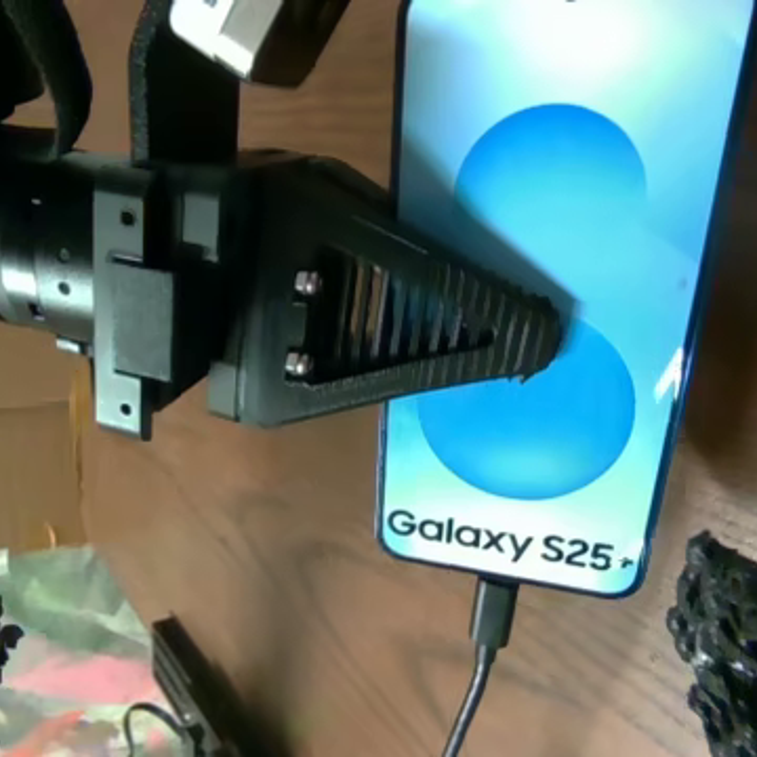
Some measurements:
How far is it, along the gripper's heading, from the fingertips to the phone? Answer in cm. Digits only.

9.3

how far left or right do the fingers have to go to be in line with the phone
Answer in cm.

5.8 to the right

For the hand to aim right at the phone, up or down according to its camera?

up

